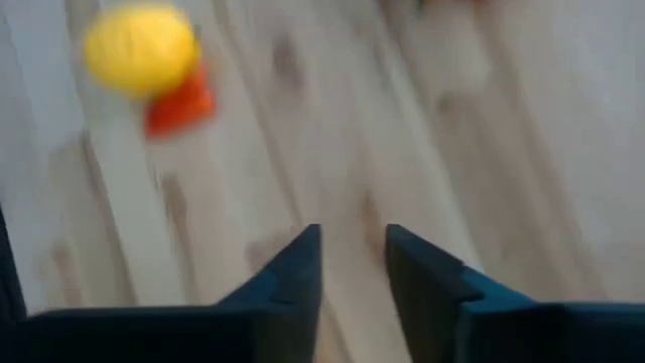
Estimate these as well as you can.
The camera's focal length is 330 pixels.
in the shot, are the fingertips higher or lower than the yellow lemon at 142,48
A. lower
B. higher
A
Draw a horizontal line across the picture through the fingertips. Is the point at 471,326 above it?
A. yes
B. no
B
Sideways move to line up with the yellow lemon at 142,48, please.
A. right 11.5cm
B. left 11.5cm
B
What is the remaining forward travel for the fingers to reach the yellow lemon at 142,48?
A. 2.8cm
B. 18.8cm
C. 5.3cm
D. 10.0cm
D
